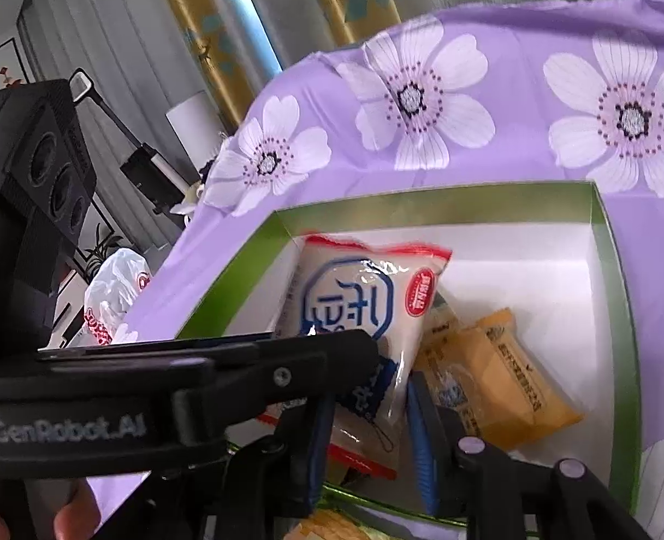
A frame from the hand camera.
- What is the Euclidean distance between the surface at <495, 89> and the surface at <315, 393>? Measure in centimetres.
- 41.8 cm
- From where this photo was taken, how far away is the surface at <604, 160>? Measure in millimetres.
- 271 mm
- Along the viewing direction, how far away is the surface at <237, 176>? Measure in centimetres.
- 58.9 cm
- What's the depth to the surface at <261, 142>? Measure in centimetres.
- 59.1 cm
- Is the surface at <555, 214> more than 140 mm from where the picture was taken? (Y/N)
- Y
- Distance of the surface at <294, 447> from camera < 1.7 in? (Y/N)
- N
